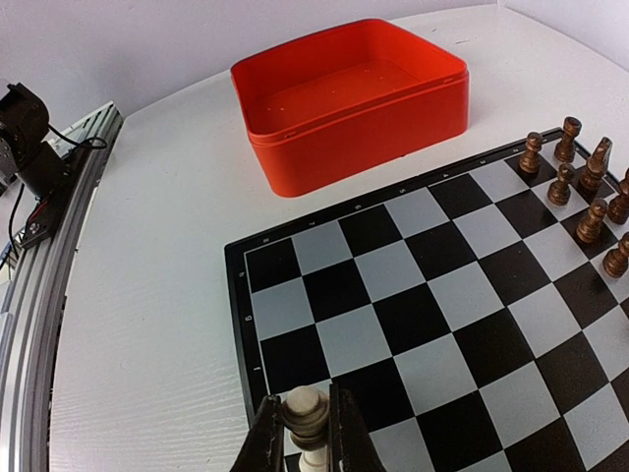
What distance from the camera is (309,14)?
464mm

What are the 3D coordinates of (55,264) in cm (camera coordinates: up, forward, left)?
(-2.9, 29.0, 26.7)

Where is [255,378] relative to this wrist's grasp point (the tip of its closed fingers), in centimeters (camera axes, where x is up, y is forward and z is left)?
(-2.1, 6.9, 2.6)

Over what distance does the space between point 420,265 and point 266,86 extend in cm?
28.9

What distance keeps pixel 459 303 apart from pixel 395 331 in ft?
0.119

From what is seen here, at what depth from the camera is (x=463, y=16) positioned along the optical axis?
437 mm

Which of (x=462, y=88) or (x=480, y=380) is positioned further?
(x=462, y=88)

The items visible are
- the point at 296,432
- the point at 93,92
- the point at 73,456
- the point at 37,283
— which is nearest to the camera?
the point at 296,432

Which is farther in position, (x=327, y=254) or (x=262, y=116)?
(x=262, y=116)

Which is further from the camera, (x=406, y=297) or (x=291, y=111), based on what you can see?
(x=291, y=111)

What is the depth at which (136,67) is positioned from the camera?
458 mm

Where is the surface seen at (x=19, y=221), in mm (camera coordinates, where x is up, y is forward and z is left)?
(22, 381, 435)

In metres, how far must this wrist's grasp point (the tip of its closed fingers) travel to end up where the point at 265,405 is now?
0.016

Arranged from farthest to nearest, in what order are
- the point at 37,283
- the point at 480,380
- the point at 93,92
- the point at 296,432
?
1. the point at 93,92
2. the point at 37,283
3. the point at 480,380
4. the point at 296,432

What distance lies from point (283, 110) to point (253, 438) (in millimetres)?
332

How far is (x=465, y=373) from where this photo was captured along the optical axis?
0.137 m

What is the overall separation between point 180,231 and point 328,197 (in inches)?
5.02

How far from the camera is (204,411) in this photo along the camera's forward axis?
172 mm

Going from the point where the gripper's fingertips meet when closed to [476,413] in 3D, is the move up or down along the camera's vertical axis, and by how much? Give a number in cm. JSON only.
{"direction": "down", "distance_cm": 2.7}

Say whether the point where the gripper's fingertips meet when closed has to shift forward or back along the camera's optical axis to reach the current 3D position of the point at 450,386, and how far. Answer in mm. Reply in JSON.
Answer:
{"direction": "forward", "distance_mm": 42}

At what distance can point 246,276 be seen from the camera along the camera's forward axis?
0.205m

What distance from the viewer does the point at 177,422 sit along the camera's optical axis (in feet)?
0.561

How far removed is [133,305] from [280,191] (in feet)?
0.482

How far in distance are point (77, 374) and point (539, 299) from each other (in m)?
0.318

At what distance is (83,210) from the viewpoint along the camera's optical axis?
1.151 feet

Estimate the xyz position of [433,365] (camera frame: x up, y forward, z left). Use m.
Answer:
(-0.061, 0.144, -0.060)

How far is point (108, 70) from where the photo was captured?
44.7 centimetres
